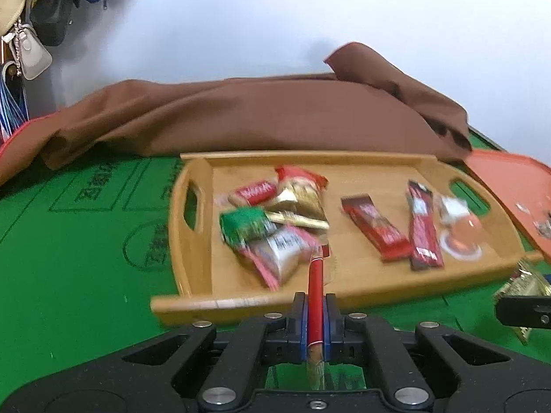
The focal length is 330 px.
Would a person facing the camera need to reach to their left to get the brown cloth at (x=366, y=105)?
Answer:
yes
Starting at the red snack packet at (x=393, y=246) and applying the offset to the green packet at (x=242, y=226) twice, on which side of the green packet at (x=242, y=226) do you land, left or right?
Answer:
left
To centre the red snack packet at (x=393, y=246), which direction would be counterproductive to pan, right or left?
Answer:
left
